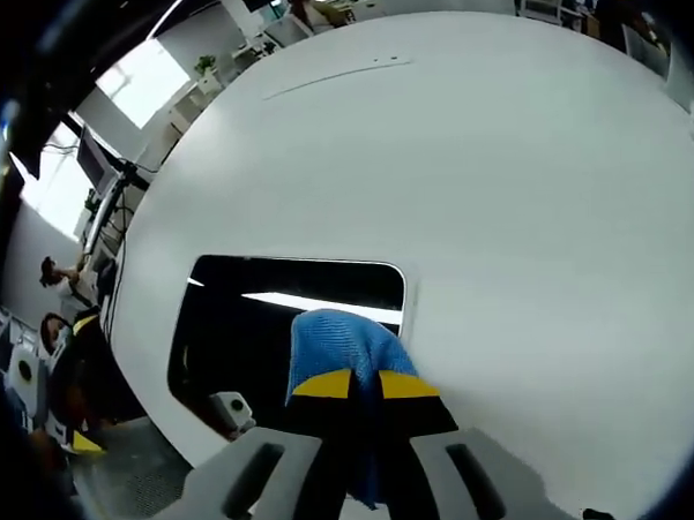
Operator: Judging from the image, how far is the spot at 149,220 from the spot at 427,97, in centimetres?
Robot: 53.3
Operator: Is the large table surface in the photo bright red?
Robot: No, the large table surface is white.
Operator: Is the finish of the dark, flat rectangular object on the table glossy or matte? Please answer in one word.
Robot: Glossy
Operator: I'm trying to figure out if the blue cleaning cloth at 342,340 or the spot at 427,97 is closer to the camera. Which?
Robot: blue cleaning cloth at 342,340
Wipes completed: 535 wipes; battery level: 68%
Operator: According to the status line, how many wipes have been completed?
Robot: 535 wipes
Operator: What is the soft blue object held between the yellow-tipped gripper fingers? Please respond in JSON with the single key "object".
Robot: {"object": "cloth"}
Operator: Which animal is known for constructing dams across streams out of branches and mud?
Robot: The beaver is known for constructing dams out of branches and mud.
